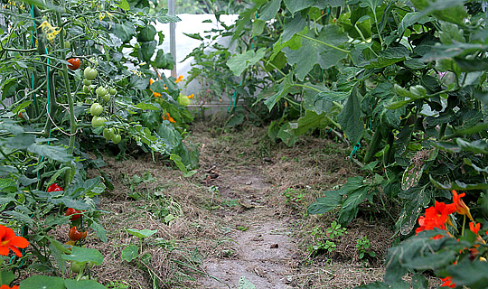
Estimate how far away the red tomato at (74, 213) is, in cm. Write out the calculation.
Edges: (65, 214), (81, 214)
Actual size ≈ 4.4 cm
Apparent size = 81 − 65 = 16 px
Focal length ≈ 370 px
Distance = focal length × actual size / apparent size = 370 × 4.4 / 16 = 101.8 cm
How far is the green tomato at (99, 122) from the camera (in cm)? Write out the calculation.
Edges: (91, 121), (106, 121)
Actual size ≈ 4.1 cm
Apparent size = 106 − 91 = 15 px
Distance = focal length × actual size / apparent size = 370 × 4.1 / 15 = 101.1 cm
